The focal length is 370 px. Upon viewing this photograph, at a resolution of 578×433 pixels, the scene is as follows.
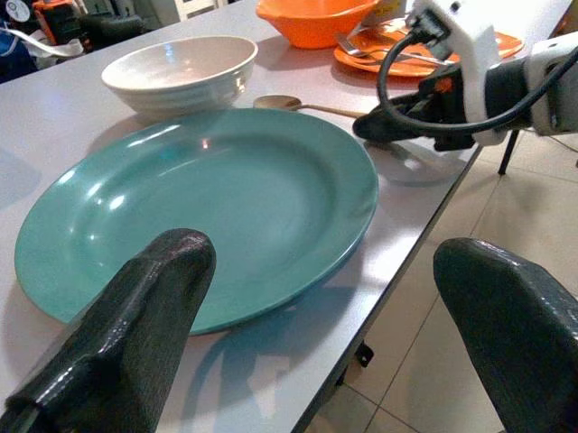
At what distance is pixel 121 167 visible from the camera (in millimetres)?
288

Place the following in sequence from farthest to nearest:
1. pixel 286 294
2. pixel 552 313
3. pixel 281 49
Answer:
pixel 281 49, pixel 286 294, pixel 552 313

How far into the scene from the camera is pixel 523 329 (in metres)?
0.068

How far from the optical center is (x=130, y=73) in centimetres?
38.9

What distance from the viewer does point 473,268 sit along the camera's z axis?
0.086 metres

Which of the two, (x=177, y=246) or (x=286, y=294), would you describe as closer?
(x=177, y=246)

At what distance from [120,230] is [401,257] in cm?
18.8

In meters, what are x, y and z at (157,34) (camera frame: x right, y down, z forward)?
(-0.280, -0.376, 0.751)

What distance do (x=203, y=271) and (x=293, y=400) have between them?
10.0cm

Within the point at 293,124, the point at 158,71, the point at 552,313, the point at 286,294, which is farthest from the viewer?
the point at 158,71

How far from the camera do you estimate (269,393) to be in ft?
0.545

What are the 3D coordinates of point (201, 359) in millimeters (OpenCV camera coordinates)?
(-45, 70, 181)

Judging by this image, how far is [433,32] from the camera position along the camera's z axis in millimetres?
234

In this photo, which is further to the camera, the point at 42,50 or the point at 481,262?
the point at 42,50

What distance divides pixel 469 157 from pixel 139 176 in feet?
0.870

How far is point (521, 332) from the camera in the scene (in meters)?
0.069

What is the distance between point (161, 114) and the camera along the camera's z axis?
335 mm

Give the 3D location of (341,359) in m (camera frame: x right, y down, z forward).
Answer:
(0.024, 0.071, 0.183)

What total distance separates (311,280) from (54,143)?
1.150 ft

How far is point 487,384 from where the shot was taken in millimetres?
81

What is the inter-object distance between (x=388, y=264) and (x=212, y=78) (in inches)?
8.39

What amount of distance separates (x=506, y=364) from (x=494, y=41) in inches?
9.39

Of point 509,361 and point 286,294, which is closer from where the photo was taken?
point 509,361
